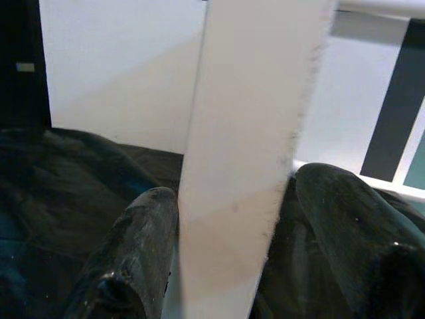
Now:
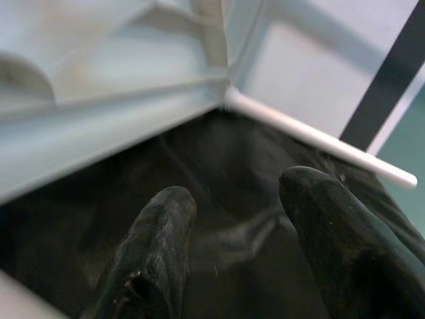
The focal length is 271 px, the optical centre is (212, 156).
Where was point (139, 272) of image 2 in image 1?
on the gripper
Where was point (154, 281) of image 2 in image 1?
on the gripper
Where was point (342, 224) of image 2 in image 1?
on the gripper
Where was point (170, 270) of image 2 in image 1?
on the gripper
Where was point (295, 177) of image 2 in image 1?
on the gripper
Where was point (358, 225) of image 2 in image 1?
on the gripper
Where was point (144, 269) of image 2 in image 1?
on the gripper
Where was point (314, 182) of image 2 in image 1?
on the gripper
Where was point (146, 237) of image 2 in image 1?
on the gripper
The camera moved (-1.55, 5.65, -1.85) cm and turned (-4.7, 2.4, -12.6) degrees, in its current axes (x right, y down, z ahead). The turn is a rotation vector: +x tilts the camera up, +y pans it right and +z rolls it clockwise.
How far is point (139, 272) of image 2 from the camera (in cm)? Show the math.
Same point in image 1: it moves with the camera, so can't triangulate
Estimated depth ≈ 5.8 cm
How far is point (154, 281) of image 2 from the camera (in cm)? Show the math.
Same point in image 1: it moves with the camera, so can't triangulate
Estimated depth ≈ 5.9 cm
